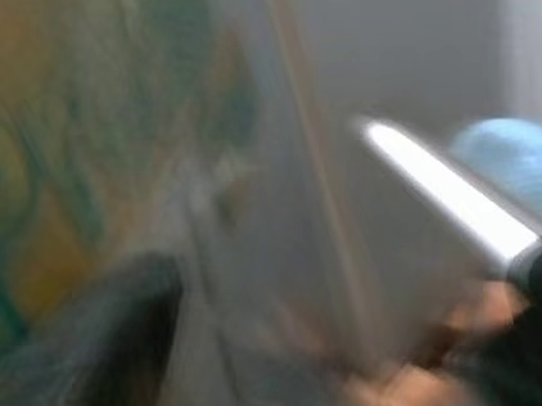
the depth at the point at column 165, row 267?
A. 16.5 cm
B. 9.6 cm

B

Could you estimate how far the point at column 94, row 315 is from the camera?
A. 17.5 cm
B. 27.0 cm
C. 11.4 cm
D. 7.4 cm

D

At what distance from the camera does the point at column 95, row 337 appear?
A. 26.3 cm
B. 16.8 cm
C. 6.9 cm
D. 10.8 cm

C

I want to know how far the point at column 82, row 368 is from the camera.
A. 10.0 cm
B. 6.4 cm

B

Say the depth of the point at column 55, row 325.
A. 3.3 cm
B. 7.3 cm

B

How far back from the lens is the point at column 89, row 294?
A. 11.4 cm
B. 8.1 cm
C. 22.5 cm
D. 16.0 cm

B

What's the z-distance of the point at column 82, row 307 from the camera?
A. 3.5 cm
B. 16.6 cm
C. 7.6 cm

C

